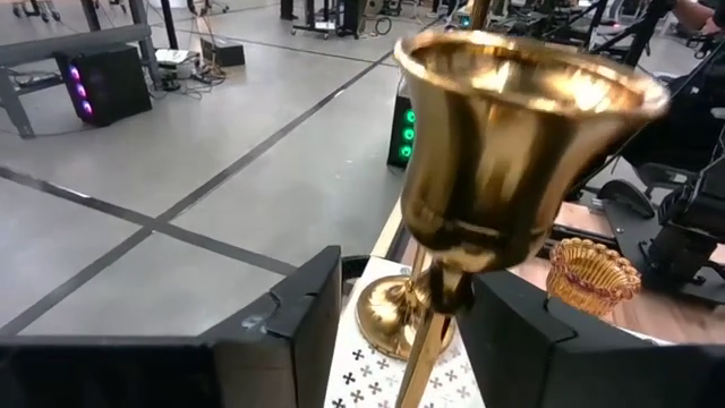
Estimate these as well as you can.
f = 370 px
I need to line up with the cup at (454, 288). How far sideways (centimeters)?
It's 1.2 centimeters to the right.

